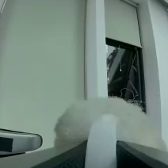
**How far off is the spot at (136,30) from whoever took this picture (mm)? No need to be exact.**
It's 1526 millimeters away.

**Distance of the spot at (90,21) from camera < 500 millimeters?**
no

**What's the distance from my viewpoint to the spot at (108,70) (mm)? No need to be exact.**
1465 millimeters or so.

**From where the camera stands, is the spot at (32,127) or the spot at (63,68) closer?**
It looks like the spot at (32,127) is nearer.

